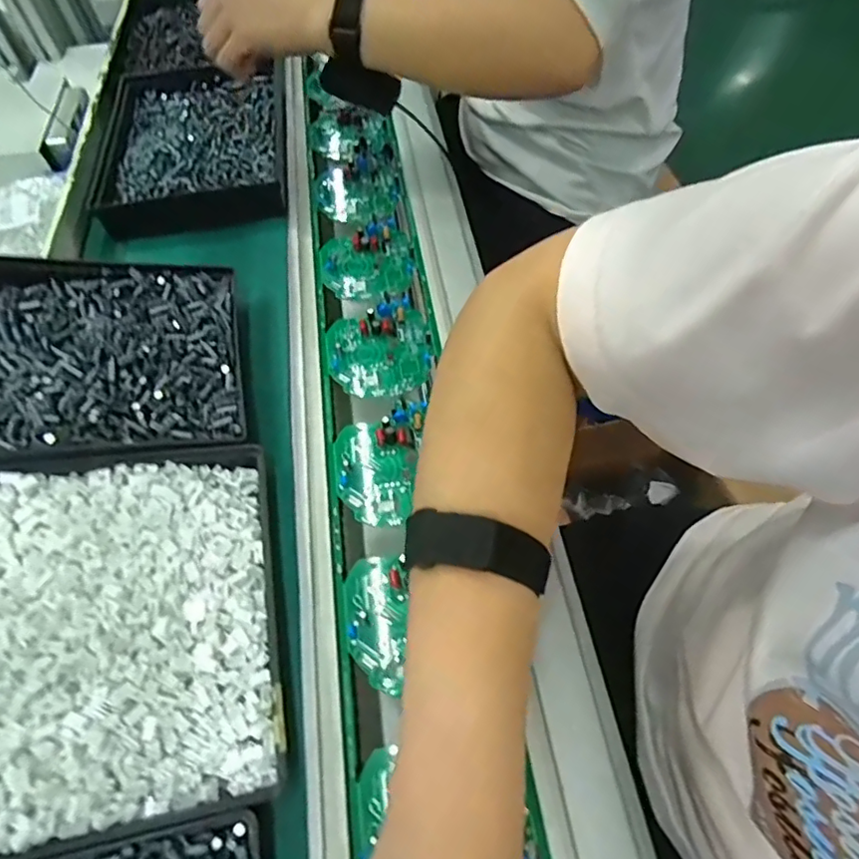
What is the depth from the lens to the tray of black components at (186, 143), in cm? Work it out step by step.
Edge pixels: (98, 154), (285, 154)
True size across the line of sight ≈ 18.6 cm
Apparent size = 285 − 98 = 187 px
Focal length ≈ 560 px
Distance from the camera = focal length × true size ÷ apparent size = 560 × 18.6 ÷ 187 = 55.7 cm
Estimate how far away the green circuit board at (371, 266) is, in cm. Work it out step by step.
Edge pixels: (317, 261), (414, 261)
True size across the line of sight ≈ 8.6 cm
Apparent size = 414 − 317 = 97 px
Distance from the camera = focal length × true size ÷ apparent size = 560 × 8.6 ÷ 97 = 49.6 cm
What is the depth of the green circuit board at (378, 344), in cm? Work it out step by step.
Edge pixels: (324, 348), (432, 348)
True size across the line of sight ≈ 8.6 cm
Apparent size = 432 − 324 = 108 px
Distance from the camera = focal length × true size ÷ apparent size = 560 × 8.6 ÷ 108 = 44.6 cm
